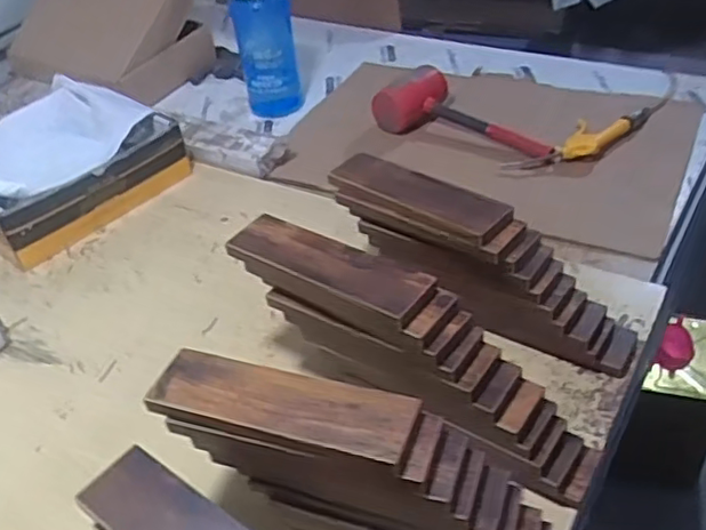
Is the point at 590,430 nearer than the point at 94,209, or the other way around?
the point at 590,430

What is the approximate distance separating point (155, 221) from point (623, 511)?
4.007ft

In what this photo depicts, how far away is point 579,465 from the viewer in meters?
0.662

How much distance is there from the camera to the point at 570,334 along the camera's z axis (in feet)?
2.472

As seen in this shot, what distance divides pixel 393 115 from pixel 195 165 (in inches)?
13.70

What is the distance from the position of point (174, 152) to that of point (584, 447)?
0.805m

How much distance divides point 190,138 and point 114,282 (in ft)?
1.132

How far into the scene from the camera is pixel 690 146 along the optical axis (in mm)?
1130

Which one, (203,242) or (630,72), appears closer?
(203,242)

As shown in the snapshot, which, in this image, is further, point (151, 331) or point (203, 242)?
point (203, 242)

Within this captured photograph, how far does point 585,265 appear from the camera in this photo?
90.8cm

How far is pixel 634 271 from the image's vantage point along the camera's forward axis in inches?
35.75

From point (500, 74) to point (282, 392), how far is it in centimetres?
100.6

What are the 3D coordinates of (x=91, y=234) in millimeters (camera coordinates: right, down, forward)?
(-391, -45, 1074)

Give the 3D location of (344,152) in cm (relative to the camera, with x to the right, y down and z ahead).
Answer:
(-1.5, -19.1, 121.7)

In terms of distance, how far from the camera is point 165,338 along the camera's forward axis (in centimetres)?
88.8

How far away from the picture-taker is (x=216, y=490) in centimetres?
68.0

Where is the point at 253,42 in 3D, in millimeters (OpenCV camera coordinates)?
(-183, -407, 1313)

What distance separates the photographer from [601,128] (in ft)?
3.769

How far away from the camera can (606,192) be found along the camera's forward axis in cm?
105.6

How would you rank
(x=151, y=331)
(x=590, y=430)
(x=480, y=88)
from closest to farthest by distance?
(x=590, y=430) < (x=151, y=331) < (x=480, y=88)

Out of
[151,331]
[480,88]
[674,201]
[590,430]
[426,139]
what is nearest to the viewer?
[590,430]

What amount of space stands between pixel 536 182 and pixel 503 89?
0.359 m
